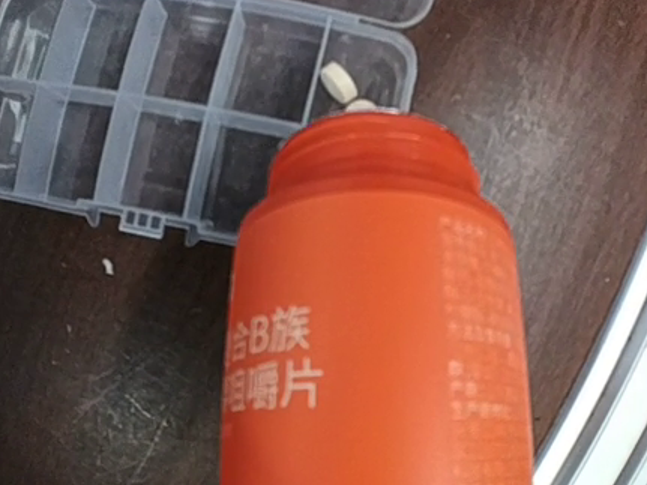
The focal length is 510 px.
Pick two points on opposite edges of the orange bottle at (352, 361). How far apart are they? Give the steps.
Real size ~ 4.5 cm
Edge pixels: (225, 361), (524, 361)
Size in pixels = 524 - 225 = 299 px
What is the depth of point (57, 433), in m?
0.136
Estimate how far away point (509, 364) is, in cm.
7.0
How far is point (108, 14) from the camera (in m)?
0.124
